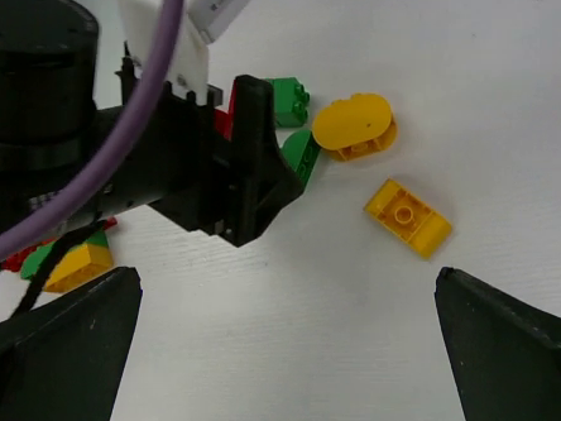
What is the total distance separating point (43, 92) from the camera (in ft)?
0.603

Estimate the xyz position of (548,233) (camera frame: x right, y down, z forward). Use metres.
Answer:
(0.188, 0.016, 0.345)

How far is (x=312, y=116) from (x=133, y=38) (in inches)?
7.81

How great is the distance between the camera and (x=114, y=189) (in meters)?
0.250

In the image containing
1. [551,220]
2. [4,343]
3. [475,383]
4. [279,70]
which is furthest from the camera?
[279,70]

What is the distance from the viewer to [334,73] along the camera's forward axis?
1.421ft

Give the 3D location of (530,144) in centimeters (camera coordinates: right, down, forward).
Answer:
(18.4, -4.8, 36.3)

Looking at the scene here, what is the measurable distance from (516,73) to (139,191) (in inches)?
11.67

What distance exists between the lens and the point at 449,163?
0.381m

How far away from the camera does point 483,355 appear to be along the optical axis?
0.112 m

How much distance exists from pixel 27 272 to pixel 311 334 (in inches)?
10.82

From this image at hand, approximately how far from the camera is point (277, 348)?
0.395 metres

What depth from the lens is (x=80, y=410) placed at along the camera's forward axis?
0.110 metres

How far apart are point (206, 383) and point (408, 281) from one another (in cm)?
18.4

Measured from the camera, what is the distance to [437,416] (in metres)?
0.343

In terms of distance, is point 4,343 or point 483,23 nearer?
point 4,343

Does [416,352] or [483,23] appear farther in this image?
[483,23]

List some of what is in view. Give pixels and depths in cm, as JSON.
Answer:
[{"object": "yellow brick", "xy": [406, 218], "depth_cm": 37.0}]
